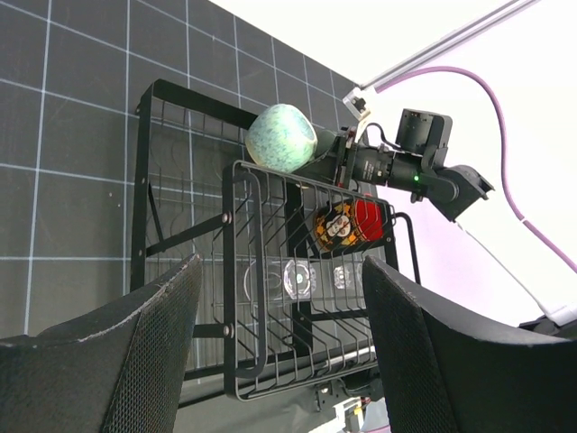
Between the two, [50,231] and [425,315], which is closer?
[425,315]

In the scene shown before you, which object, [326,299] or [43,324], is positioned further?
[326,299]

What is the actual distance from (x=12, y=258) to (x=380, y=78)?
3.247ft

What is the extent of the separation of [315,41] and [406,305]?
89.6 cm

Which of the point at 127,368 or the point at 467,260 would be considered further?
the point at 467,260

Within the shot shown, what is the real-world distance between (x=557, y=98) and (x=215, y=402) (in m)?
0.896

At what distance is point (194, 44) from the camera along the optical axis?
2.115 ft

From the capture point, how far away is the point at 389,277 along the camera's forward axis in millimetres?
115

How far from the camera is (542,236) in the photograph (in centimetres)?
47.0

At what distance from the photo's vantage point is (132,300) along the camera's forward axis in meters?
0.095

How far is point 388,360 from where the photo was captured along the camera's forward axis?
11.0cm

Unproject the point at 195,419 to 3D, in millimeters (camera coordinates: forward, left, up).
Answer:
(486, 131, -278)

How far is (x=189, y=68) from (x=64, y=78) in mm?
212

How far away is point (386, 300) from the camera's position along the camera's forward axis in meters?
0.112

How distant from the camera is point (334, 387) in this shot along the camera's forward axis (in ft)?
2.224

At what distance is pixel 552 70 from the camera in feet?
2.501

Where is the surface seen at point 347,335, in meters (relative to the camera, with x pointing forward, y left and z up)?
(0.752, -0.124, -0.248)

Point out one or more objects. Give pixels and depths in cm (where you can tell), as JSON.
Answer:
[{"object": "glass", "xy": [297, 278]}, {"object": "held mug", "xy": [280, 138], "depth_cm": 52.8}, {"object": "rack", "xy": [230, 271], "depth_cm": 30.0}, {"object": "skull cup", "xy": [348, 224], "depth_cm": 69.2}]
